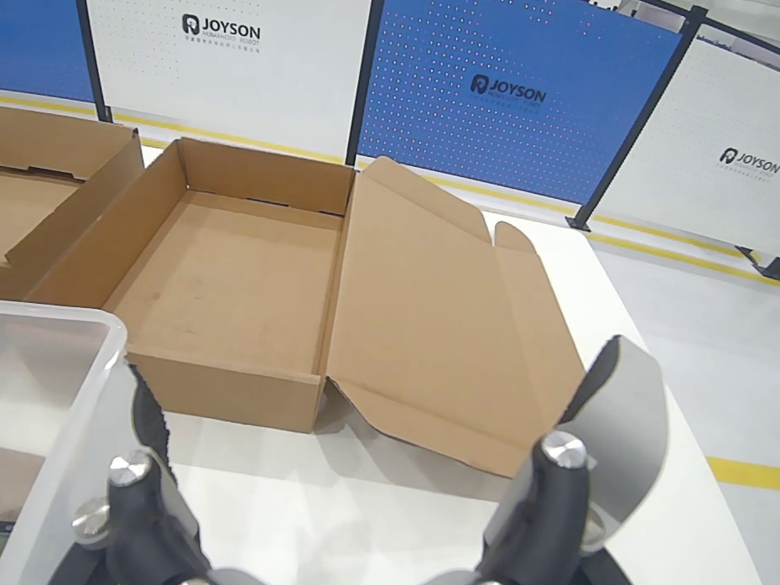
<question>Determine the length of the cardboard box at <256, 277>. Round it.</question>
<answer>48 centimeters</answer>
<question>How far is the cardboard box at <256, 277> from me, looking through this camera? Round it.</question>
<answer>42 centimeters</answer>
